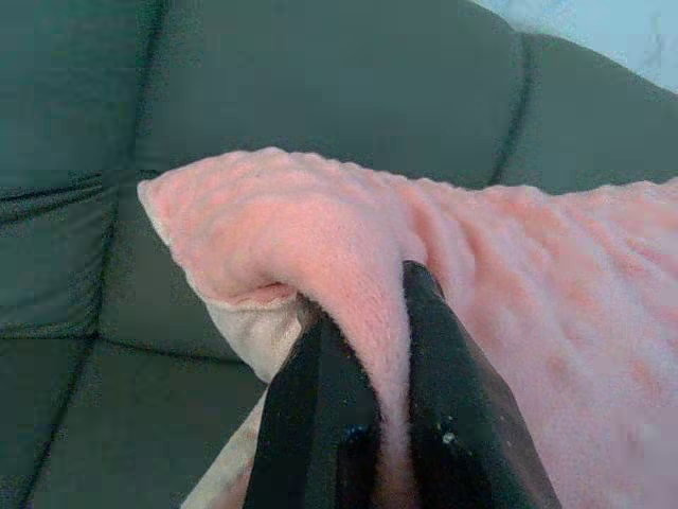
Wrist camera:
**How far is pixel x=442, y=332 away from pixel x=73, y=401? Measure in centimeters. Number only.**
51.7

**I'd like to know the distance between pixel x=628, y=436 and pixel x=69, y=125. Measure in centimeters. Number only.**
52.9

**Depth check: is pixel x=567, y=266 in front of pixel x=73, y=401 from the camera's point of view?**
yes

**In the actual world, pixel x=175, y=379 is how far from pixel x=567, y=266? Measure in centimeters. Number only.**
50.1

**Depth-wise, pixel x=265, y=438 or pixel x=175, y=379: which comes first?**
pixel x=265, y=438

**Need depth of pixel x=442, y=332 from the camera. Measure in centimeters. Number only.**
6.5

